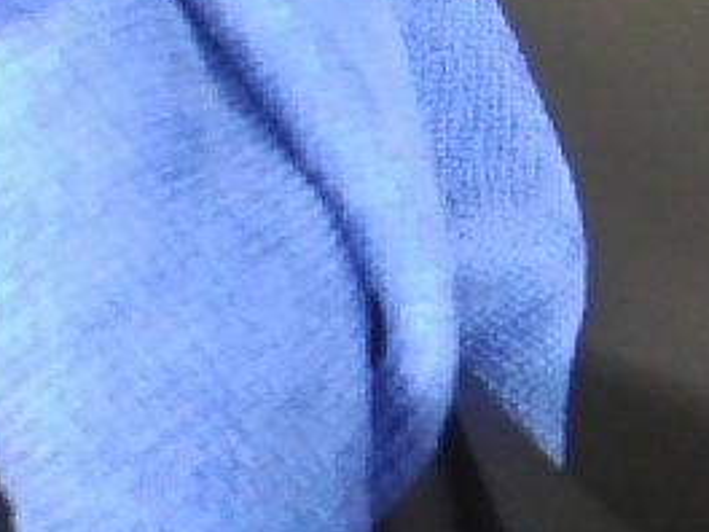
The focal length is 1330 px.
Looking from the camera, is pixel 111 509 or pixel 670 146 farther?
pixel 670 146

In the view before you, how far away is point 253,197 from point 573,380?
0.217 ft

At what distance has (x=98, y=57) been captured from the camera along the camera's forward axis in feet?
0.285

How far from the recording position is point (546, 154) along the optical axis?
0.443ft

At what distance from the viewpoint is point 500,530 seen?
88 millimetres

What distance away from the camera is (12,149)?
8.4 centimetres

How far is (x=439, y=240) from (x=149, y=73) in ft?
0.088

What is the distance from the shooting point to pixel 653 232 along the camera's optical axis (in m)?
0.151

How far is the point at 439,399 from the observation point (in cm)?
9.8

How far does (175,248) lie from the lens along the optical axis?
0.087 metres

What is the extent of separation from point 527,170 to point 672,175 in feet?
0.081

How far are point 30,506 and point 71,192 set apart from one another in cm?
1.9

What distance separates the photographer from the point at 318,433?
0.288 ft

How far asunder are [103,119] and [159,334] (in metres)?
0.015

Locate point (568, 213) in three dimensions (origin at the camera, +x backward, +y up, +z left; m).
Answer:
(-0.135, 0.005, -0.021)

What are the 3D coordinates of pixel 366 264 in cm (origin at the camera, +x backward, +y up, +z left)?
(-9.7, 0.0, -0.1)

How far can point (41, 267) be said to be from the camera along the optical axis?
0.083 meters

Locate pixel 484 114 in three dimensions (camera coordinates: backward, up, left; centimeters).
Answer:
(-13.5, 1.5, -1.3)
